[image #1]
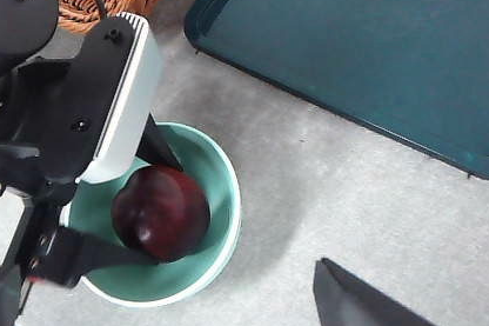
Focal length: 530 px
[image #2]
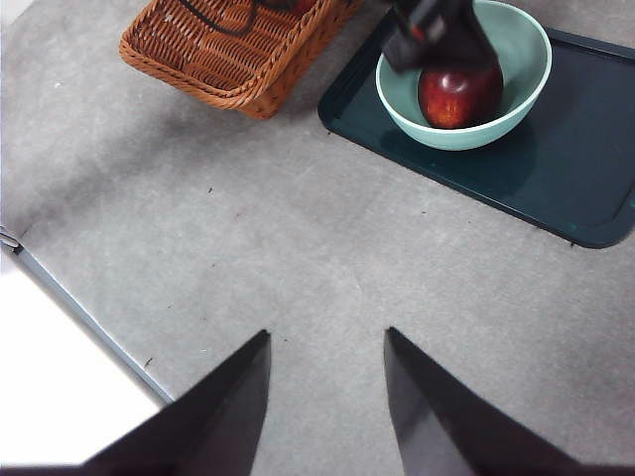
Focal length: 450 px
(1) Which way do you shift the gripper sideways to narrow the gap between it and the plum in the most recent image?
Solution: right
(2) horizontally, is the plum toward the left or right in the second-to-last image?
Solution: left
